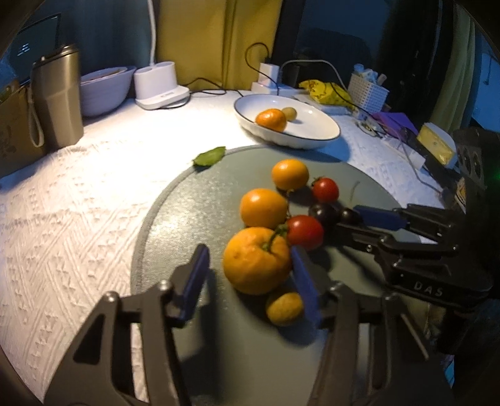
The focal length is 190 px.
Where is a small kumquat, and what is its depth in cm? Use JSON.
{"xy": [284, 308], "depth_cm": 9.7}
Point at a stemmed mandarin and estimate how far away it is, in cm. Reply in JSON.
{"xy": [256, 261], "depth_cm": 10.0}
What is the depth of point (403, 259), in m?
0.082
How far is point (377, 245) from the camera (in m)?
0.109
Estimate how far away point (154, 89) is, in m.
0.302
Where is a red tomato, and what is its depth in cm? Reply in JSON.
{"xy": [305, 233], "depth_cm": 13.0}
